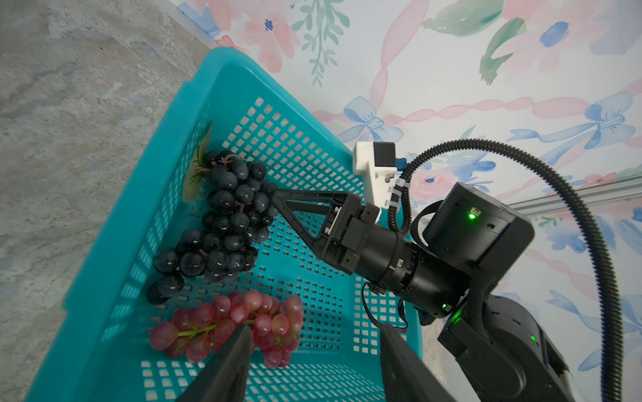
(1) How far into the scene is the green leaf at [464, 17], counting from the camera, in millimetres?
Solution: Depth: 286 millimetres.
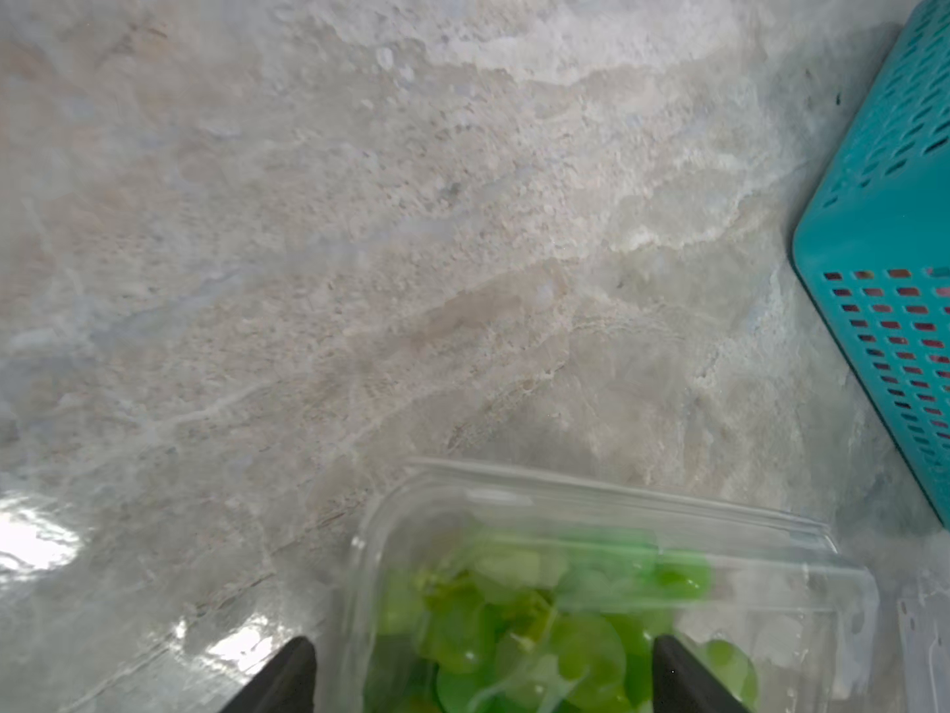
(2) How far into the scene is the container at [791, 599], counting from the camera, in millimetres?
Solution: Depth: 244 millimetres.
